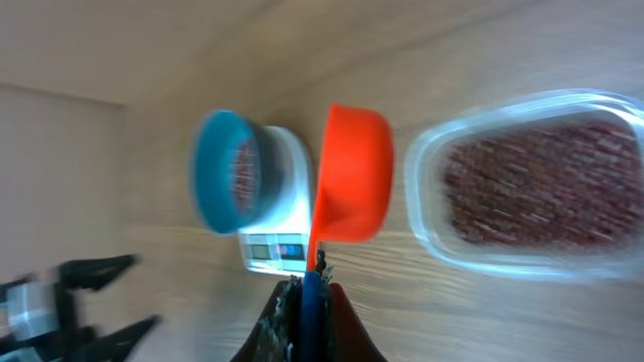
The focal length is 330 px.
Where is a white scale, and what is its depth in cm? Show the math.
Location: (274, 240)
Endpoints: (269, 272), (287, 129)
Size in pixels = √((287 - 269)² + (272 - 129)²) = 144 px
Physical size ≈ 21.9 cm
Depth = focal length × physical size / size in pixels = 330 × 21.9 / 144 = 50.2 cm
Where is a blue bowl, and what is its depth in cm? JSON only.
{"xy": [228, 131], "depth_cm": 48.7}
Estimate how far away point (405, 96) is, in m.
0.365
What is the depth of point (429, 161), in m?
0.282
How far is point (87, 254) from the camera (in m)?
0.970
